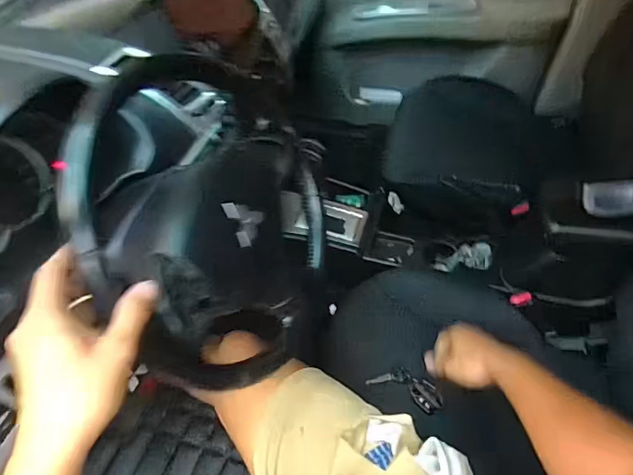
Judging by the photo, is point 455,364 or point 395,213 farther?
point 395,213

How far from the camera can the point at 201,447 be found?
37.27 inches

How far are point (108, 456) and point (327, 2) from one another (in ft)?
4.303

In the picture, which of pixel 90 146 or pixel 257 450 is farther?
pixel 257 450

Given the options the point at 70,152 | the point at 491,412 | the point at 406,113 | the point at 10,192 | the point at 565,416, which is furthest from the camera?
the point at 406,113

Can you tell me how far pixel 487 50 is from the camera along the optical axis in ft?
4.483

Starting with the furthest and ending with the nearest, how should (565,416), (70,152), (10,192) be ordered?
(10,192) → (565,416) → (70,152)

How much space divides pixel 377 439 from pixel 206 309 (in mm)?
265

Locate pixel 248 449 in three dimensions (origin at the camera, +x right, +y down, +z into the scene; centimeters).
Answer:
(-9.0, 28.2, 59.8)

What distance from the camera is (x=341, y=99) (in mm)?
1507

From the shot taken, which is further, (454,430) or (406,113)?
(406,113)

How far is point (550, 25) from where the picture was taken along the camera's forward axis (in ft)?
4.211

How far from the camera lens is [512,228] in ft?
3.418

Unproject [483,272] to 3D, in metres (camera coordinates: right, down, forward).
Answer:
(0.357, 0.075, 0.961)

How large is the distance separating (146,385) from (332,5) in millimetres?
1160

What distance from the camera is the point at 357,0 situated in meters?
1.343

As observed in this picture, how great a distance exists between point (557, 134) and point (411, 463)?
46.65 inches

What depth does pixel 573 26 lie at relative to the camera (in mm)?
1249

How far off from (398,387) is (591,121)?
1.005 metres

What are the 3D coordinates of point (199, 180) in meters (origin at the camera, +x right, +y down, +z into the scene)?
(-0.132, -0.064, 0.514)

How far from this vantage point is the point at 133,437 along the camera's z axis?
37.96 inches

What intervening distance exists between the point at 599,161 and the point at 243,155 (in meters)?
1.120

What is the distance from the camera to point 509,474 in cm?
68.9
